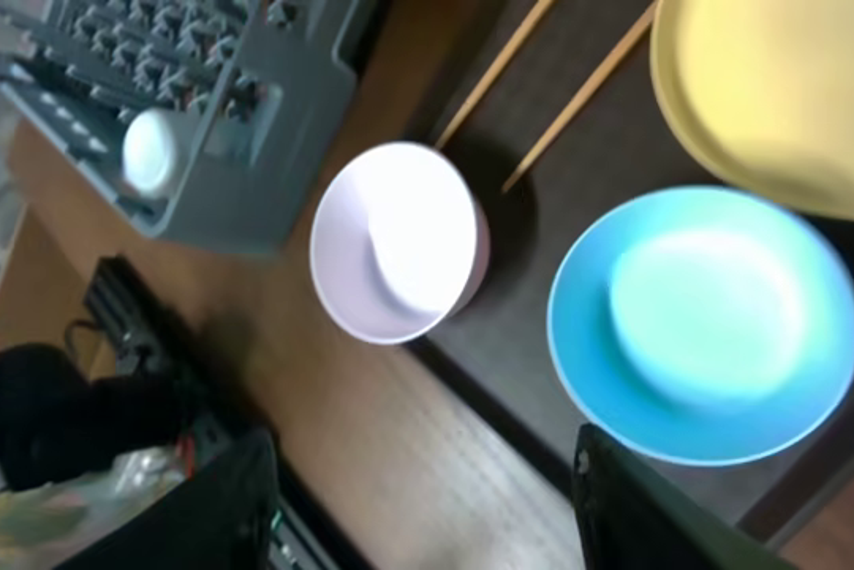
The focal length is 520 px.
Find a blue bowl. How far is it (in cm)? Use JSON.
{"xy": [706, 317], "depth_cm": 25.5}
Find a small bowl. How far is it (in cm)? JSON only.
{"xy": [399, 236], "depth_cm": 35.3}
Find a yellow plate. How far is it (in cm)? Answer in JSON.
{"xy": [789, 76], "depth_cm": 24.2}
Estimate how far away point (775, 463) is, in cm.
23.8
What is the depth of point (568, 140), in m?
0.299
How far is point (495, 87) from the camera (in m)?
0.326
